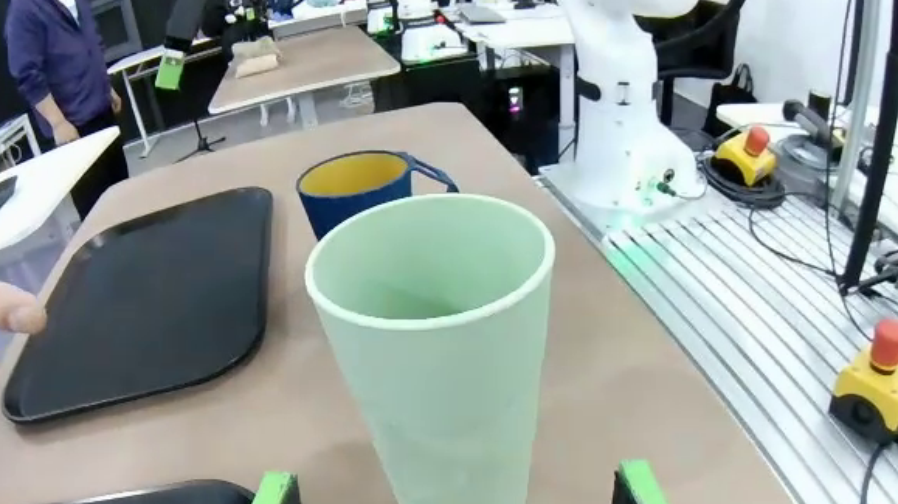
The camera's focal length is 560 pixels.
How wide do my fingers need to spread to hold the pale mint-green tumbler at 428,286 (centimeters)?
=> Around 7.3 cm, I'd say.
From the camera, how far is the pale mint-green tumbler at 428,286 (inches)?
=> About 9.6 in.
